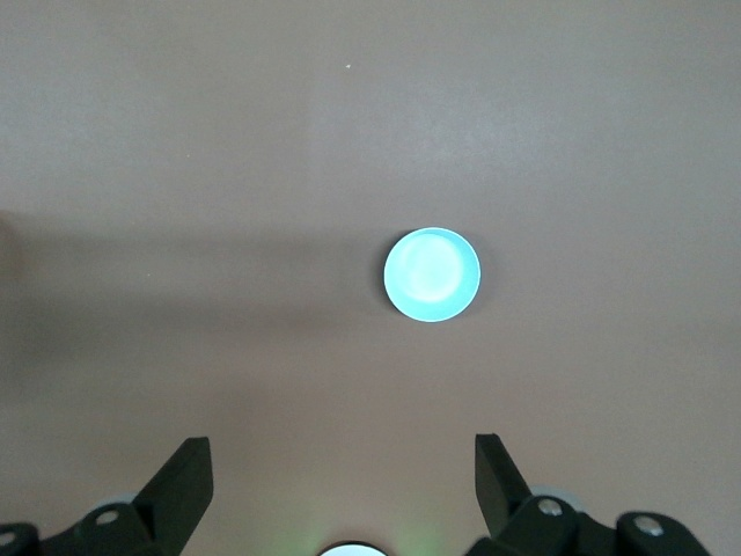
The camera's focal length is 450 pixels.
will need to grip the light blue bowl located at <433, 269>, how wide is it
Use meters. The estimated width of the light blue bowl located at <433, 269> is 0.120m.
